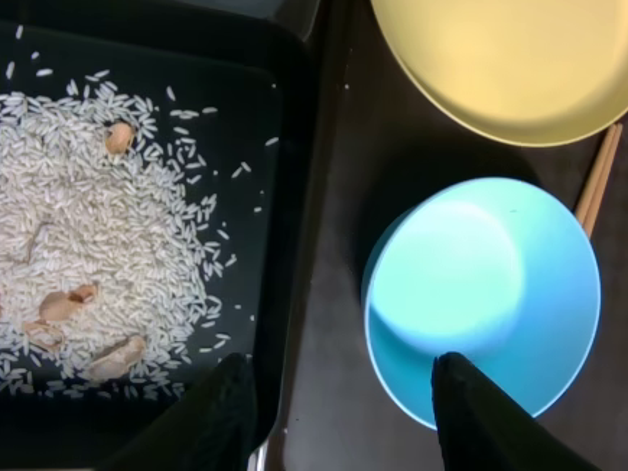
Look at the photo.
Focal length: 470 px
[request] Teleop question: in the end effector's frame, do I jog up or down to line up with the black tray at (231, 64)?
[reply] up
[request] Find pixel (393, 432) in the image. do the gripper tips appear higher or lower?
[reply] higher
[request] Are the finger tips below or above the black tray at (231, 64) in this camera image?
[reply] below
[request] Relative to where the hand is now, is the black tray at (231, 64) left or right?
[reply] left
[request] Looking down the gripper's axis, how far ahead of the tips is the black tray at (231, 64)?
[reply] approx. 160 mm
